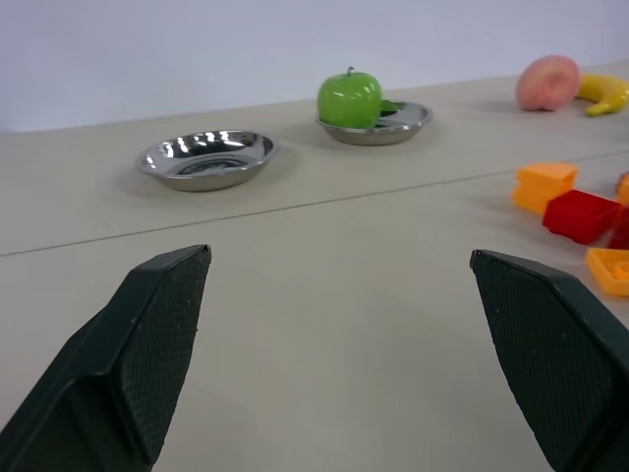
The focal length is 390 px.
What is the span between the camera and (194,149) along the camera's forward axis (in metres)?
0.441

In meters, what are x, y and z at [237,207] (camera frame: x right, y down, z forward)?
(-0.067, -0.026, 0.337)

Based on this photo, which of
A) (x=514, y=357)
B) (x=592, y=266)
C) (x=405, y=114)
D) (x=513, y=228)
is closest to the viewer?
(x=514, y=357)

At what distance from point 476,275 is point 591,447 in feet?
0.153

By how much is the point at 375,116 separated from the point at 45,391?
1.517ft

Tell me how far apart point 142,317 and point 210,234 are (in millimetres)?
243

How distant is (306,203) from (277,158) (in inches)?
4.62

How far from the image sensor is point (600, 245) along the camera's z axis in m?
0.247

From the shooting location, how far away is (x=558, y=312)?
0.224 feet

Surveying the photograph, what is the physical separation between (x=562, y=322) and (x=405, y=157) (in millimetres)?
362

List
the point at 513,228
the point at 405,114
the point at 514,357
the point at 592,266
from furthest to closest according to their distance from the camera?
the point at 405,114 > the point at 513,228 > the point at 592,266 > the point at 514,357

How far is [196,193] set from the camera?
368 mm

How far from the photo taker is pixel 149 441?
0.066m

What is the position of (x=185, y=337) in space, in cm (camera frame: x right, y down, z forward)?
(-2.8, 2.2, 8.4)

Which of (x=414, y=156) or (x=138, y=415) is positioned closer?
(x=138, y=415)

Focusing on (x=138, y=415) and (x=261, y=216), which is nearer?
(x=138, y=415)

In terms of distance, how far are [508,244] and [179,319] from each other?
24.0 cm

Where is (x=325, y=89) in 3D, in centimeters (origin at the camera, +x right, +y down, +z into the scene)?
(1.4, -17.8, 46.6)

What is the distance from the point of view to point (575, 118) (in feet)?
1.619

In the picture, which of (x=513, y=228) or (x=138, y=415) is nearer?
(x=138, y=415)

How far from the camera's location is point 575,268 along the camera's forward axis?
9.16 inches

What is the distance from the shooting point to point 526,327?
0.256 feet

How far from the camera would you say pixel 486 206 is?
305 mm
